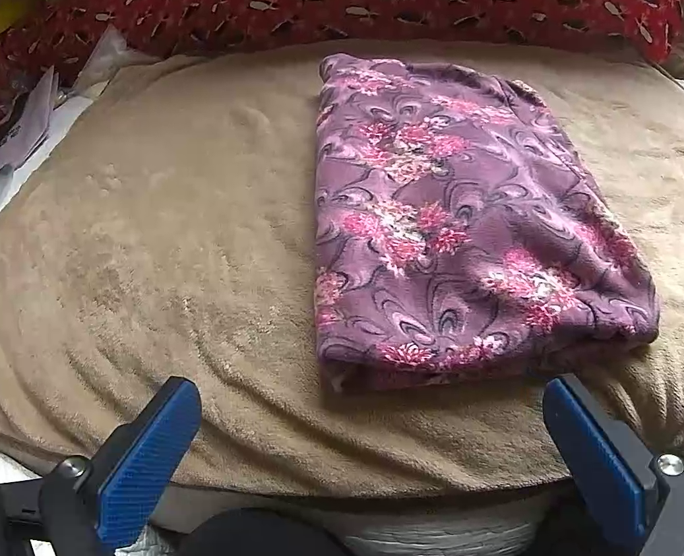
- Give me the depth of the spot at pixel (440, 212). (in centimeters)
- Depth: 24.6cm.
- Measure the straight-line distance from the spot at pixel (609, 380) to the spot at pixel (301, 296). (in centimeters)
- roughly 20.6cm
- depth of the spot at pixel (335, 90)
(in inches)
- 13.0in or so.
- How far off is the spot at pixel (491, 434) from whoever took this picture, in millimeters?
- Close to 210mm.
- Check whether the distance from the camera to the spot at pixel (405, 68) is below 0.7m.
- yes
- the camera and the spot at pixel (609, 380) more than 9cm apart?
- yes
